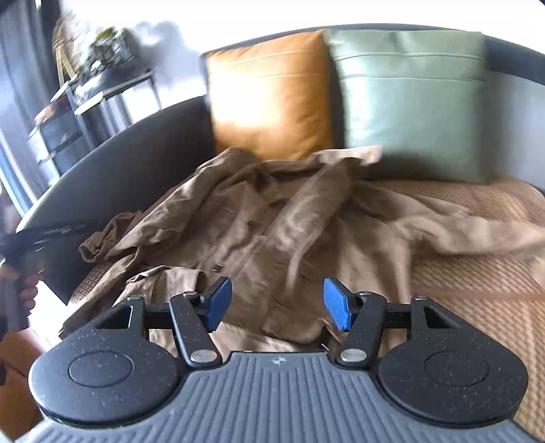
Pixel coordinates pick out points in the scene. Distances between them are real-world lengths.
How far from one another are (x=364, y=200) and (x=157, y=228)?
0.399 m

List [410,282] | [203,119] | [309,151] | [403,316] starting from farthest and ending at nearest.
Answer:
[203,119], [309,151], [410,282], [403,316]

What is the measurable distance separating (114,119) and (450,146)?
5.556 ft

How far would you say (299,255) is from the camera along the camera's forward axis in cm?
34.9

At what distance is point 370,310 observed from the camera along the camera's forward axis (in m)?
0.083

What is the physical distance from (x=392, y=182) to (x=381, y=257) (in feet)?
0.955

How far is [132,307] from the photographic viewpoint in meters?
0.080

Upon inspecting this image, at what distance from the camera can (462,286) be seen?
0.960 feet

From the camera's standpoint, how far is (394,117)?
1.657 ft

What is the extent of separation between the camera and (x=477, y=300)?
26.6 centimetres

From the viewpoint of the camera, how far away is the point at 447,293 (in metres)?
0.291

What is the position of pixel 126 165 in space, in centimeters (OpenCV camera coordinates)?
(-46.2, -20.4, 65.1)

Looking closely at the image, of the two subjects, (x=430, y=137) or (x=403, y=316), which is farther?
(x=430, y=137)

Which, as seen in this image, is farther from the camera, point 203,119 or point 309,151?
point 203,119

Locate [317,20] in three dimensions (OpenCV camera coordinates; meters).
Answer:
(0.127, -0.696, 0.610)

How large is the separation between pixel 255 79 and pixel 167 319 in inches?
27.52

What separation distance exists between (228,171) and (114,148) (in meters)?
0.389

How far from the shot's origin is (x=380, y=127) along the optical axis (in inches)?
21.15

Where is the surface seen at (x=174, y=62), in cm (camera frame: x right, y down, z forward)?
(-47.1, -76.5, 88.7)

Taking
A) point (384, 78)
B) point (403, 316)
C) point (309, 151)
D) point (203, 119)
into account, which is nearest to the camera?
point (403, 316)

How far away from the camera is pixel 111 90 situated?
2.391 feet

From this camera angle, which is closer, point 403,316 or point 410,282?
point 403,316

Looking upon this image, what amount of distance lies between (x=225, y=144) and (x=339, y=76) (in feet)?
1.366
